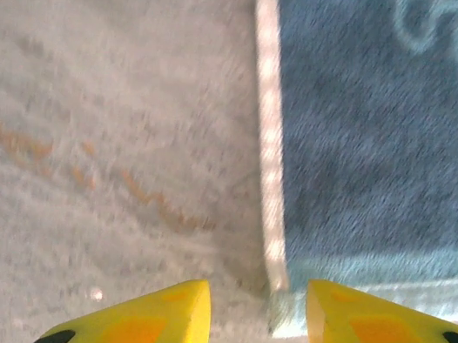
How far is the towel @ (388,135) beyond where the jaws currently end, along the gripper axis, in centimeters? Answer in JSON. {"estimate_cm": 3.7}
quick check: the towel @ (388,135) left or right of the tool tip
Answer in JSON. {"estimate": "right"}
